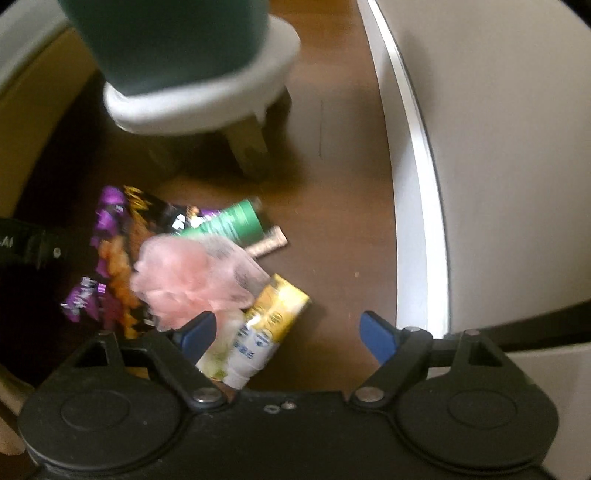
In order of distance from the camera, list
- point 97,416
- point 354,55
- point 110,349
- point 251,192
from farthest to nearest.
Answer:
point 354,55, point 251,192, point 110,349, point 97,416

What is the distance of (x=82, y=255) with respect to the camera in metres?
0.364

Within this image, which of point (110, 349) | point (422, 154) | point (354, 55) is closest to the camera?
point (110, 349)

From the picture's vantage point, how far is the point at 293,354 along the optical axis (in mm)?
306

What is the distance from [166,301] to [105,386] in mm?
228

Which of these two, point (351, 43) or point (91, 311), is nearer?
point (91, 311)

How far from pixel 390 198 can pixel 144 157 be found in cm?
42.7

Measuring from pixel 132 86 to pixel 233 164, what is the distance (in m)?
0.201

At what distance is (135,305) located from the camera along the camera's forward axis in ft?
0.925

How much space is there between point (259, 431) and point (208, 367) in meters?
0.259

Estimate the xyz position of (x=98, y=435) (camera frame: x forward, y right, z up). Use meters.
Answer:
(0.035, -0.040, -0.036)

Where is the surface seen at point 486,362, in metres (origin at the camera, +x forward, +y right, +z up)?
(0.071, 0.066, -0.037)

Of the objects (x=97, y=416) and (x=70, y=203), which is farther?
(x=70, y=203)

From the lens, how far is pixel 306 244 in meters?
0.351

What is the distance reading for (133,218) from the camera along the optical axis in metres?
0.309

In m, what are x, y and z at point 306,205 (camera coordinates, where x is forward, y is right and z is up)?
(0.368, 0.016, 0.068)

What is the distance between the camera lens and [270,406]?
5.4 cm

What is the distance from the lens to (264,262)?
34.6 centimetres

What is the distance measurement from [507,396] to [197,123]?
0.336 metres

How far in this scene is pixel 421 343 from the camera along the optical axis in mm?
82

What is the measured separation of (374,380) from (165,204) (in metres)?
0.382

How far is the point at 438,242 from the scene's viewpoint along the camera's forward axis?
0.239 m

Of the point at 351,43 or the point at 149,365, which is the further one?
the point at 351,43
